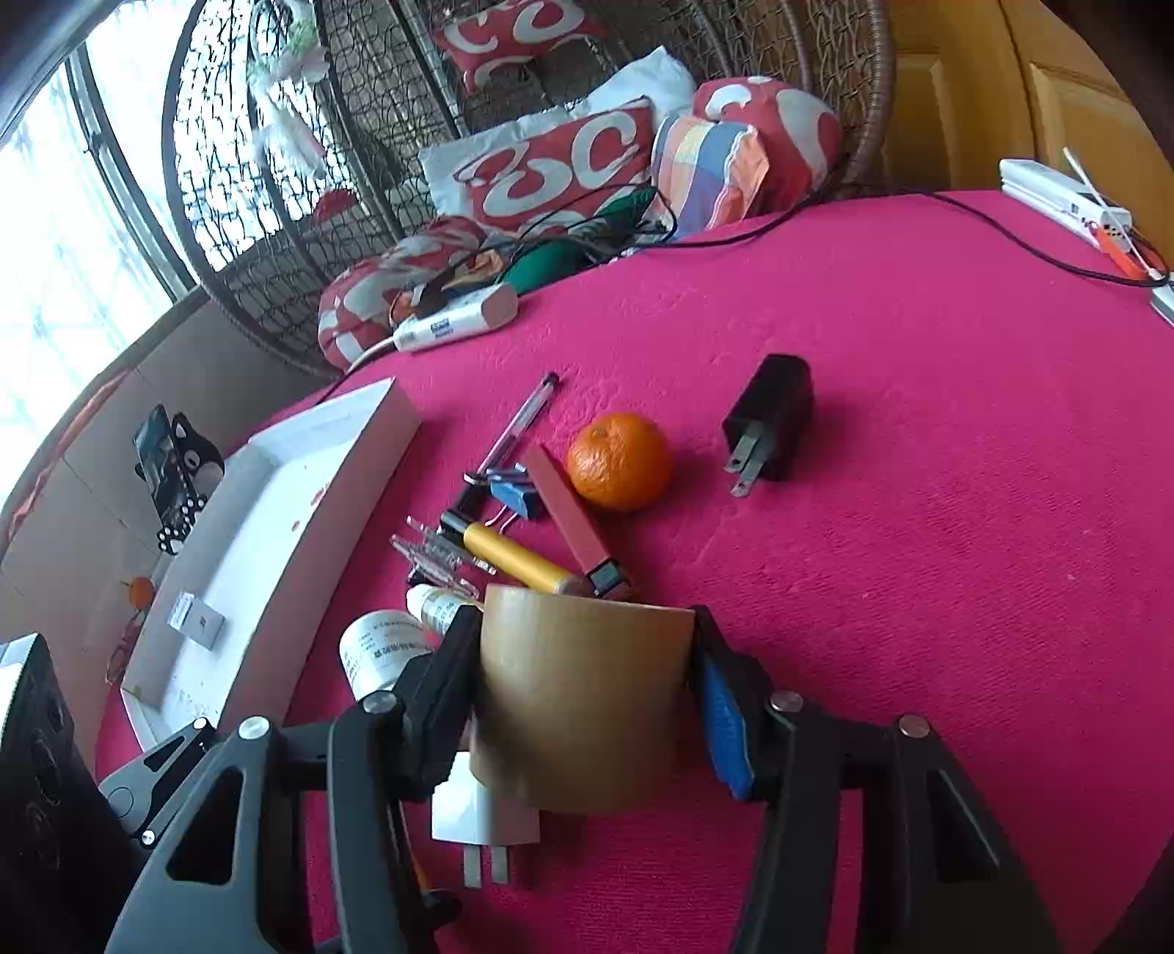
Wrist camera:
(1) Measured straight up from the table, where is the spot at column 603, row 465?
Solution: Relative to the table, the height of the spot at column 603, row 465 is 1.0 inches.
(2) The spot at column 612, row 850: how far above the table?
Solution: The spot at column 612, row 850 is 0.0 inches above the table.
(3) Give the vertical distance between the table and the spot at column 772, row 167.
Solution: Measured up from the table, the spot at column 772, row 167 is at 1.9 inches.
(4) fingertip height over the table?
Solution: The tool tip's height over the table is 0.9 inches.
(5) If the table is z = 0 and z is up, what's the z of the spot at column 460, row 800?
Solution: The spot at column 460, row 800 is 1.1 inches above the table.
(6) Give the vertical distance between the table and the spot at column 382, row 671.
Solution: The spot at column 382, row 671 is 1.3 inches above the table.
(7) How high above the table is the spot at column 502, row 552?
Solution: Measured up from the table, the spot at column 502, row 552 is at 0.8 inches.
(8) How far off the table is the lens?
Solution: The camera is 5.2 inches above the table.
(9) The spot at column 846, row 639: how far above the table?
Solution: Measured up from the table, the spot at column 846, row 639 is at 0.0 inches.
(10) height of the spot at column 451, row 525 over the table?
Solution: Measured up from the table, the spot at column 451, row 525 is at 0.8 inches.
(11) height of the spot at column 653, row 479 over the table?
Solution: The spot at column 653, row 479 is 0.6 inches above the table.
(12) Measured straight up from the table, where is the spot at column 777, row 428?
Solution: Relative to the table, the height of the spot at column 777, row 428 is 0.9 inches.
